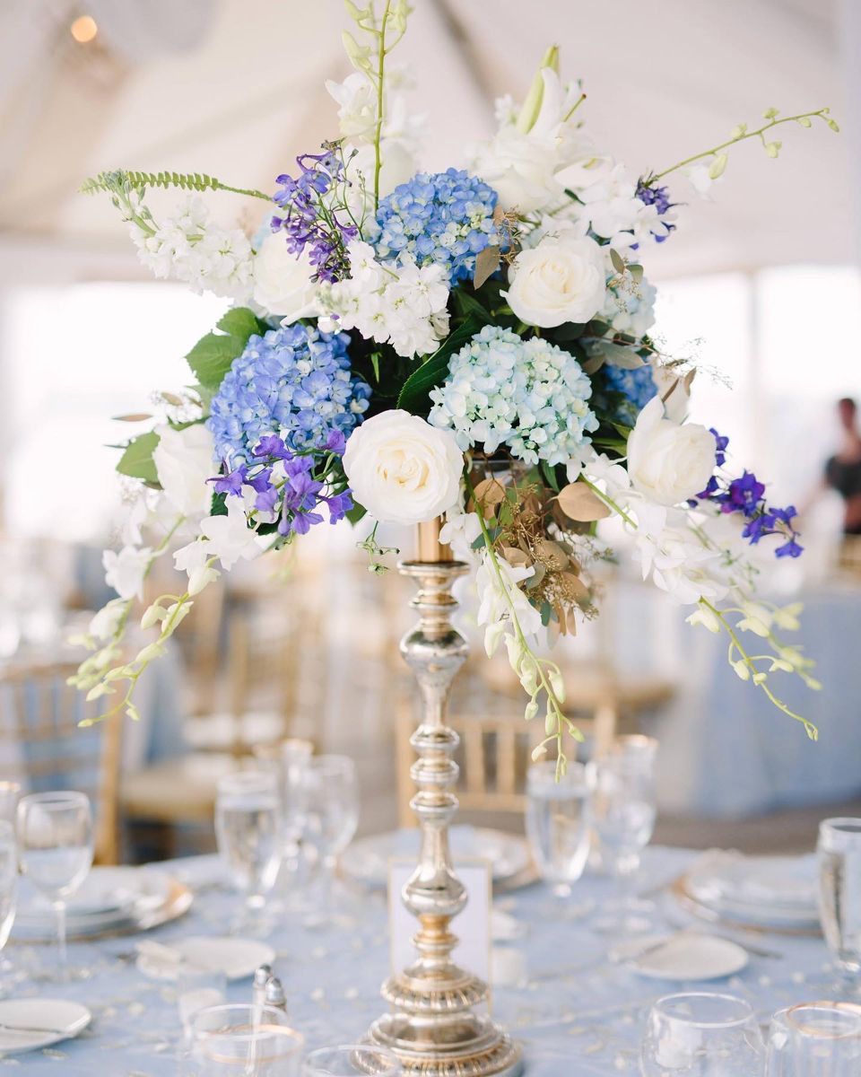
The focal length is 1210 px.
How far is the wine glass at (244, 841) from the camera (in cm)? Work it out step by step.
Edge pixels: (248, 770), (248, 927)
True size ≈ 19.2 cm
Apparent size = 927 - 770 = 157 px
Distance = focal length · true size / apparent size = 1210 · 19.2 / 157 = 148.0 cm
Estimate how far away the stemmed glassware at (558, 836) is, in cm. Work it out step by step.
Edge pixels: (555, 762), (555, 894)
True size ≈ 16.5 cm
Apparent size = 894 - 762 = 132 px
Distance = focal length · true size / apparent size = 1210 · 16.5 / 132 = 151.2 cm
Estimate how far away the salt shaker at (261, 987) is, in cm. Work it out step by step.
Edge pixels: (265, 964), (256, 1005)
True size ≈ 4.0 cm
Apparent size = √((265 - 256)² + (1005 - 964)²) = 42 px
Distance = focal length · true size / apparent size = 1210 · 4.0 / 42 = 115.2 cm
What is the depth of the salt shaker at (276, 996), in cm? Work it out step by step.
Edge pixels: (275, 976), (275, 1008)
True size ≈ 3.1 cm
Apparent size = 1008 - 976 = 32 px
Distance = focal length · true size / apparent size = 1210 · 3.1 / 32 = 117.2 cm
